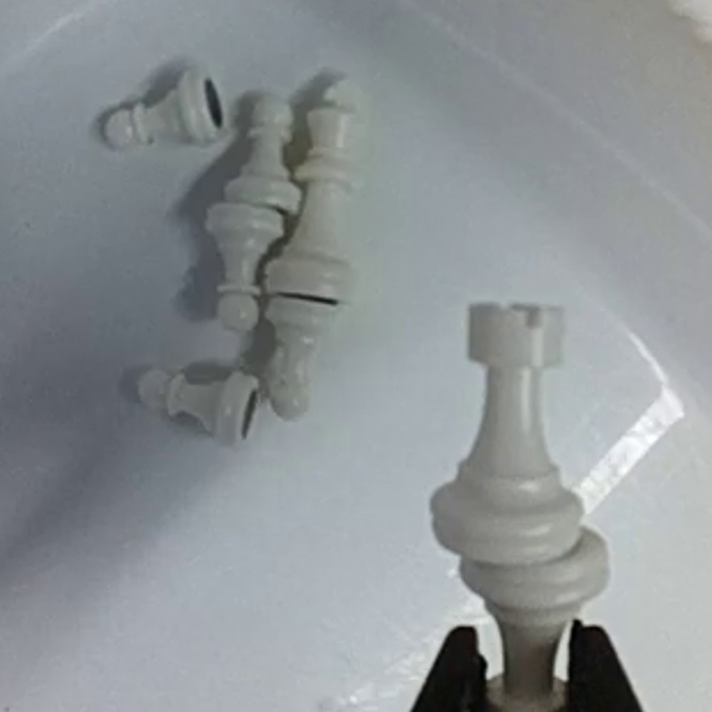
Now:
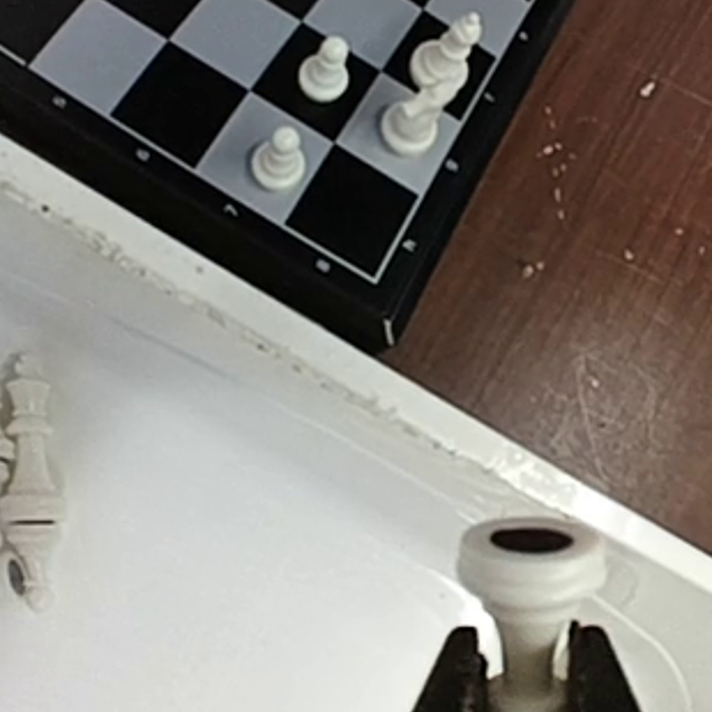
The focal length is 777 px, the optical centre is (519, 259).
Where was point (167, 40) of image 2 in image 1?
out of view
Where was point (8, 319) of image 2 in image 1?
[321, 28]
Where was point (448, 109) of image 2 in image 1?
out of view
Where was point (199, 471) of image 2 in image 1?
[523, 274]
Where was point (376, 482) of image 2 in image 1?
out of view
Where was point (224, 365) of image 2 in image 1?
[662, 143]
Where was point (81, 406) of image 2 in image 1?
[393, 159]
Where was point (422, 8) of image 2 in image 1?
out of view
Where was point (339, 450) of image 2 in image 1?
out of view
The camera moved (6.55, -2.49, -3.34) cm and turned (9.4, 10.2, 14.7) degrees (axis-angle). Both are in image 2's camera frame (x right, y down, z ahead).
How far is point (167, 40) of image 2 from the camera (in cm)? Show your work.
Match in image 1: out of view, so can't triangulate
Depth ≈ 21.8 cm
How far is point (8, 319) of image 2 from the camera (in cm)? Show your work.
Match in image 1: (321, 28)
Lens distortion: too large to triangulate
Depth ≈ 18.5 cm
